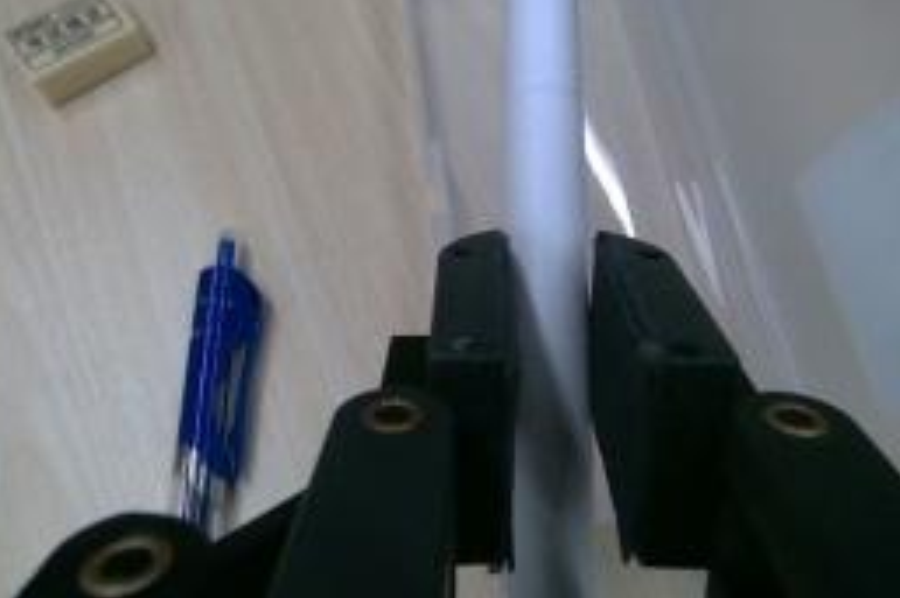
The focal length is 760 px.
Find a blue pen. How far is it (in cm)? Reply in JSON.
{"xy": [229, 299], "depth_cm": 18.2}
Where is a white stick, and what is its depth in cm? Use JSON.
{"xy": [551, 582], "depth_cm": 7.9}
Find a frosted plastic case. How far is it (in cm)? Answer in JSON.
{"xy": [814, 152], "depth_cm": 16.6}
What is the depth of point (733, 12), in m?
0.193
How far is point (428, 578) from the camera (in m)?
0.050
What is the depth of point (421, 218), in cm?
20.6
